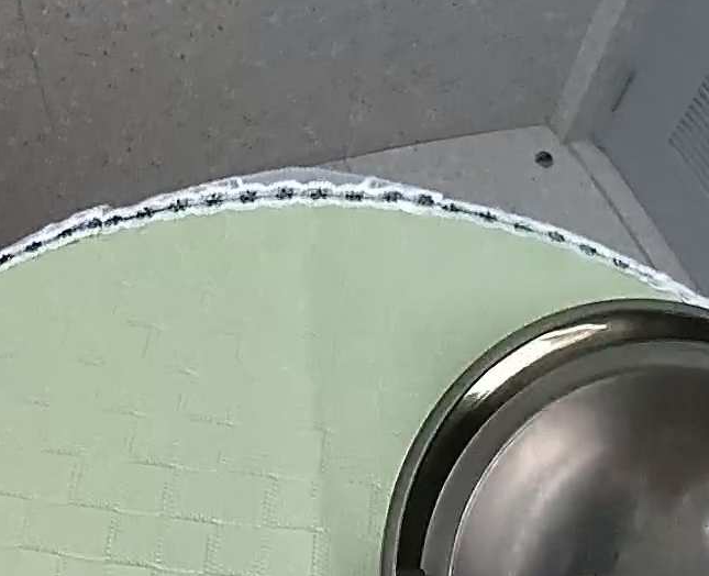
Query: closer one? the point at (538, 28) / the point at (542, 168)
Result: Closer: the point at (538, 28)
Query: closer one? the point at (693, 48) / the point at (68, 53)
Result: Closer: the point at (68, 53)
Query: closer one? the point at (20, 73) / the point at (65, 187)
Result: Closer: the point at (20, 73)
